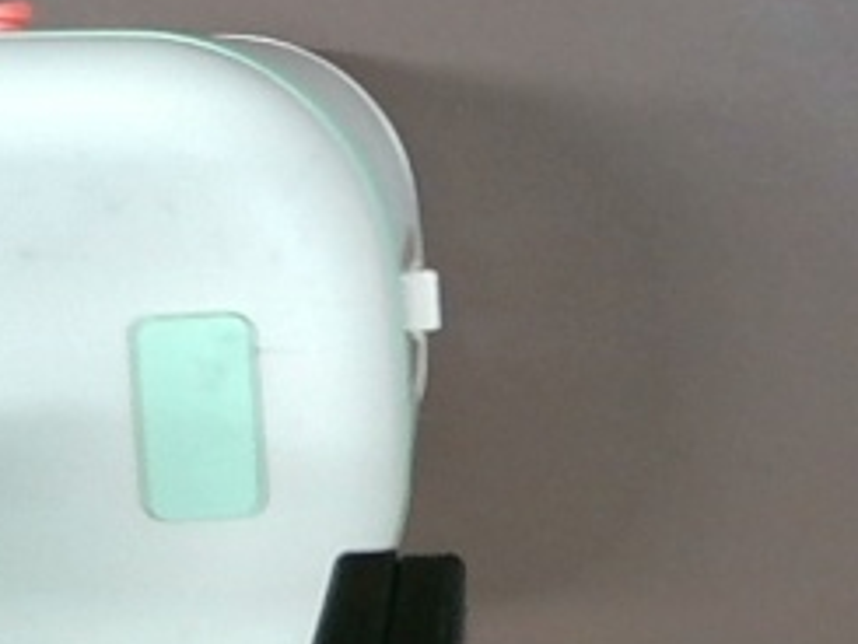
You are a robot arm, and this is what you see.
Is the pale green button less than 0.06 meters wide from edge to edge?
yes
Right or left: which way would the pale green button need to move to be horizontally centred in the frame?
right
